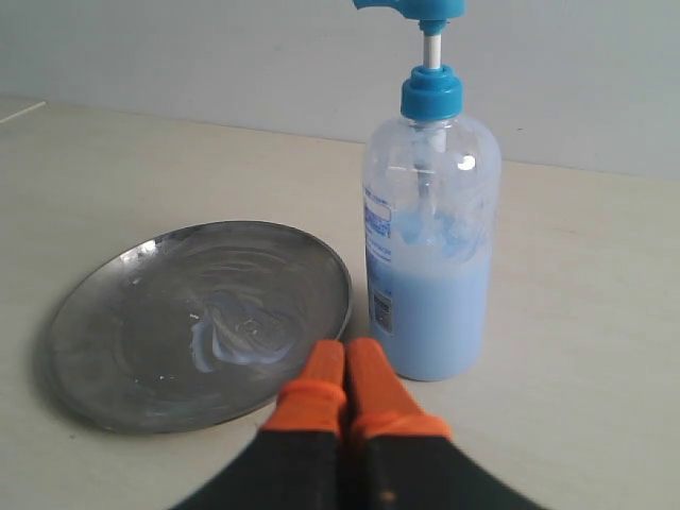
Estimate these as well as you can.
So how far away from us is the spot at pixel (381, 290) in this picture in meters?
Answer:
About 0.363 m.
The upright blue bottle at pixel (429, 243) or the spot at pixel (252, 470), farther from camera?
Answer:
The upright blue bottle at pixel (429, 243).
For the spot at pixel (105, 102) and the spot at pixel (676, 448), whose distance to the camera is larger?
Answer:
The spot at pixel (105, 102).
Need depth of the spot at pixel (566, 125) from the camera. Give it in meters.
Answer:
About 0.616 m.
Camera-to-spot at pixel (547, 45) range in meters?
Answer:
About 0.576 m.
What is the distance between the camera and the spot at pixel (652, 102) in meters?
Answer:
About 0.563 m.
